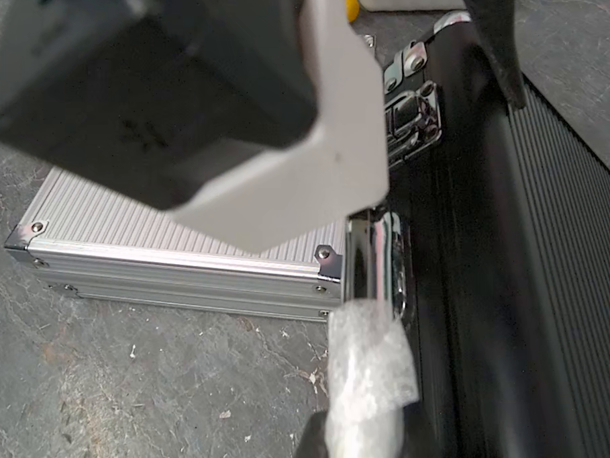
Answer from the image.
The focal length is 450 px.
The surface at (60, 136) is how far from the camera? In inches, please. 2.0 in
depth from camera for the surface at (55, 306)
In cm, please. 34.0 cm
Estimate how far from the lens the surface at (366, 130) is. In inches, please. 2.6 in
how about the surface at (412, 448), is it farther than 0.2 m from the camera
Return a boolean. false
